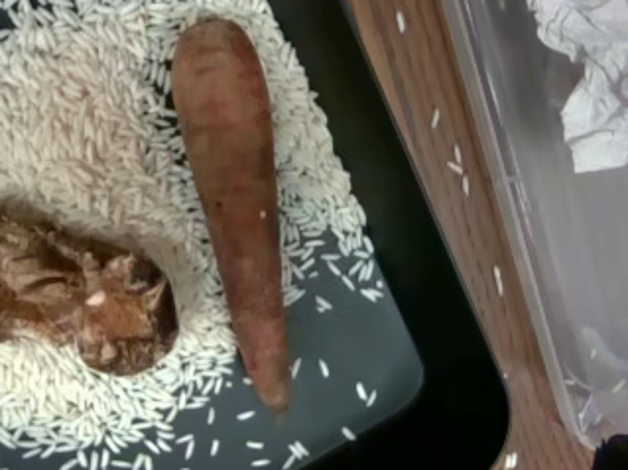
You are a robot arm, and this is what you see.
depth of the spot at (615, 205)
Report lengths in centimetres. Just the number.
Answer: 24.2
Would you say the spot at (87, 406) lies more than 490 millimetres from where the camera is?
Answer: No.
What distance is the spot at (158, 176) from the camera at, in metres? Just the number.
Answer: 0.192
